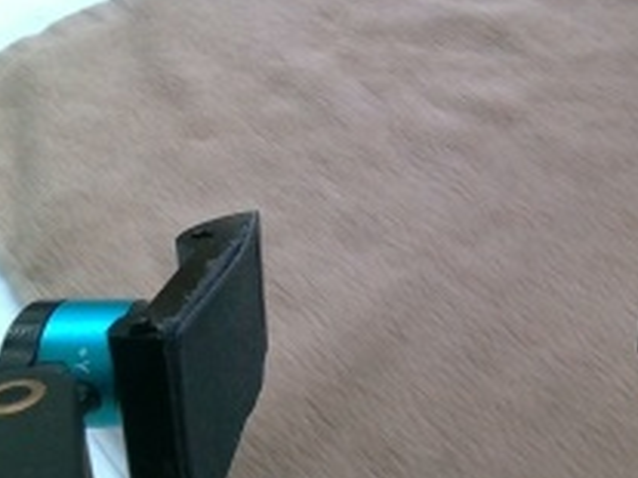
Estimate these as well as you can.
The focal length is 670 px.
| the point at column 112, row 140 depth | 278 millimetres |
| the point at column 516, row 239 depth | 237 millimetres |
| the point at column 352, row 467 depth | 190 millimetres |
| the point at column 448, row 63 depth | 302 millimetres |
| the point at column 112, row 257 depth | 240 millimetres |
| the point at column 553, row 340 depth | 211 millimetres |
